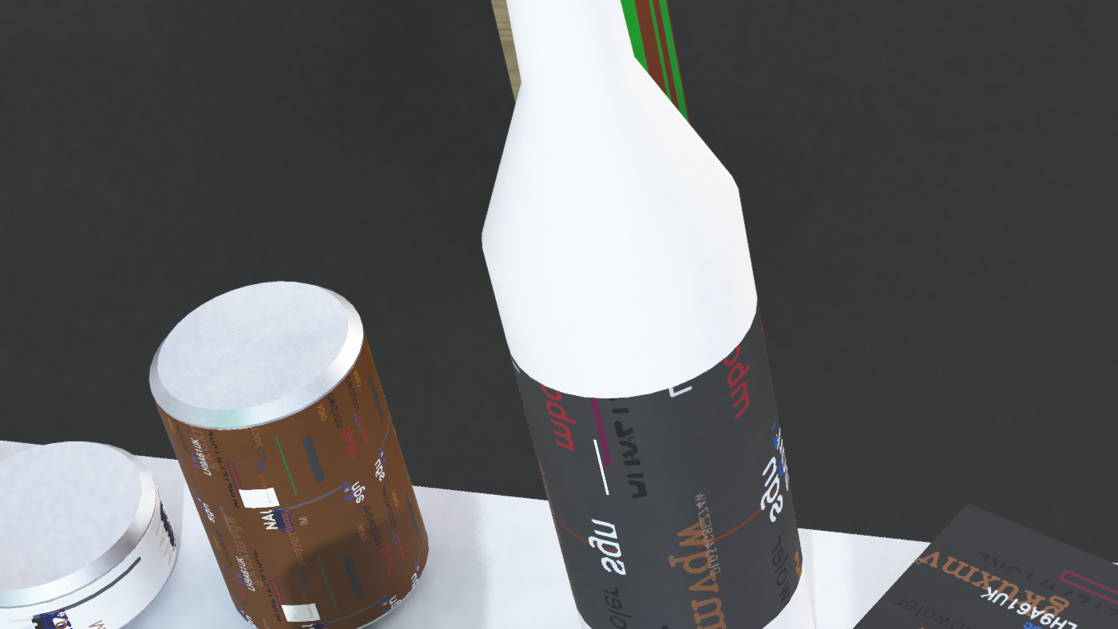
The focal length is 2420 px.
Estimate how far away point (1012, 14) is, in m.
2.493
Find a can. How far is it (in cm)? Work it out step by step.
Location: (291, 456)
Endpoints: (190, 492), (393, 429)
Apparent size = sqrt((393 - 190)^2 + (492 - 429)^2) = 213 px
Physical size ≈ 7.2 cm
Distance = focal length * physical size / apparent size = 2420 * 7.2 / 213 = 81.8 cm
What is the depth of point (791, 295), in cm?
220.9
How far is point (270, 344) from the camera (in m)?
0.809
